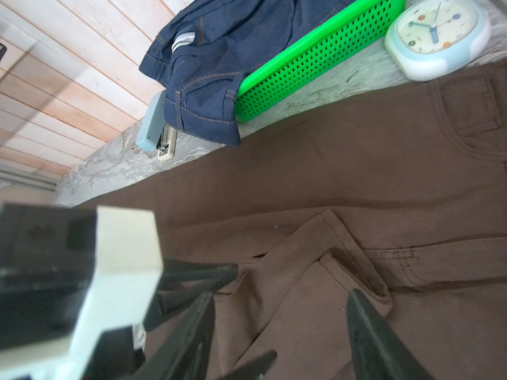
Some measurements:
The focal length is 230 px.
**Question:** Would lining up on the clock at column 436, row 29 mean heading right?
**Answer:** yes

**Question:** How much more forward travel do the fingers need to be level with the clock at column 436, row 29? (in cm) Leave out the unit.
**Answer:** 25.6

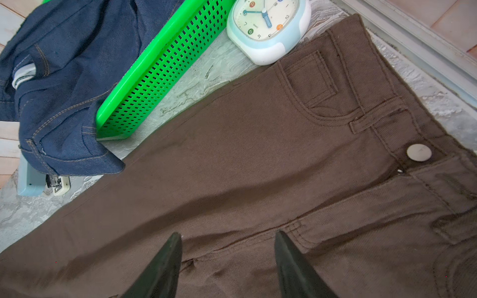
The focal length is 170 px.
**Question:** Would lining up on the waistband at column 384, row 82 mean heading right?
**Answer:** yes

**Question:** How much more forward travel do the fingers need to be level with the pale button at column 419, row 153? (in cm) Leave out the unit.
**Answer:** 7.8

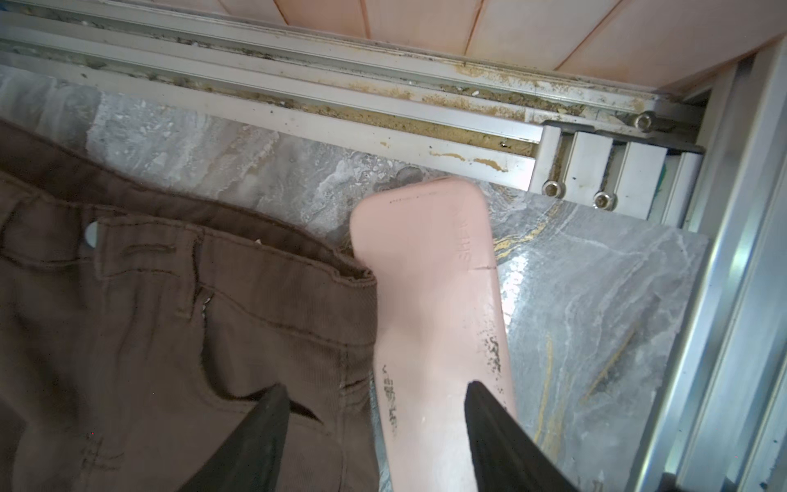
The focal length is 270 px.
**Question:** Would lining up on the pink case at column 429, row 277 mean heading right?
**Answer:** yes

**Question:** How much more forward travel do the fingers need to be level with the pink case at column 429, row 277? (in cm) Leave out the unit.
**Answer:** 4.9

